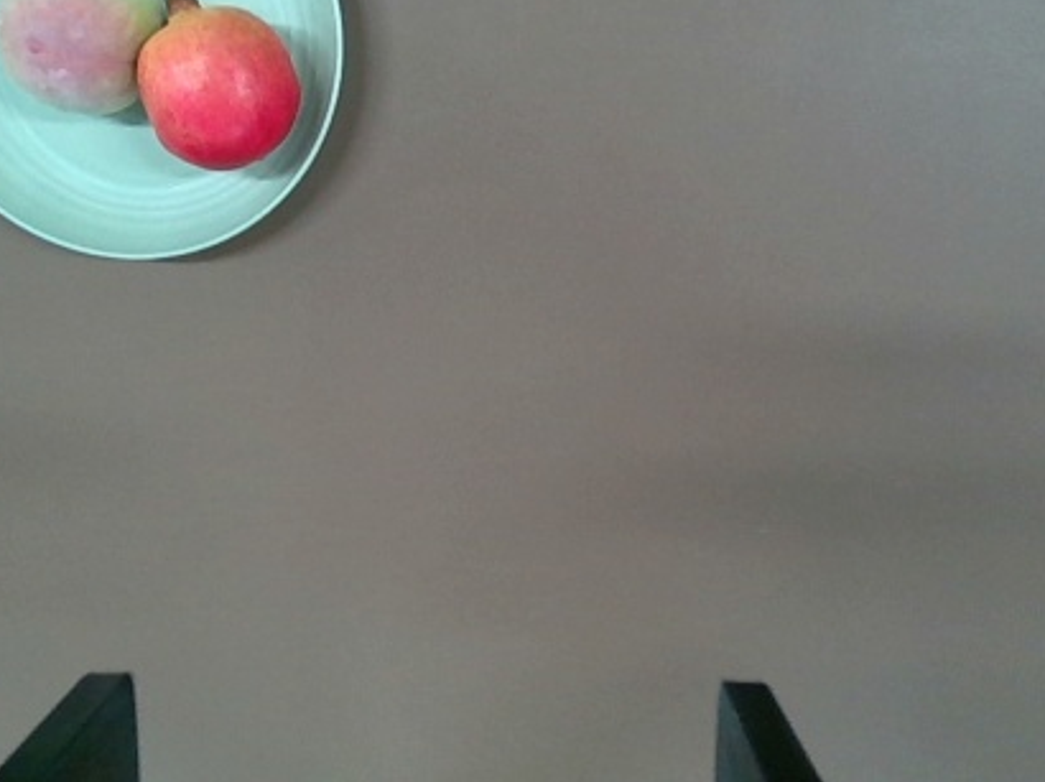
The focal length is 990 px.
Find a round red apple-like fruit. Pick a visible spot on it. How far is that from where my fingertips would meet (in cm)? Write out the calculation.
Where the fingertips would meet: at (436, 699), depth ≈ 16.4 cm
Round red apple-like fruit: at (220, 82), depth ≈ 45.8 cm
Ahead = object depth − fingertip depth = 45.8 − 16.4 = 29.4 cm
Right of the fingertips ≈ -12.0 cm
Down from the fingertips ≈ -18.0 cm
Straight-line distance = √(ahead² + right² + down²) = √(29.4² + (-12.0)² + (-18.0)²) = 36.5 cm
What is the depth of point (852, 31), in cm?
52.4
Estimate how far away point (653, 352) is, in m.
0.567
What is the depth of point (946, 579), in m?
0.605
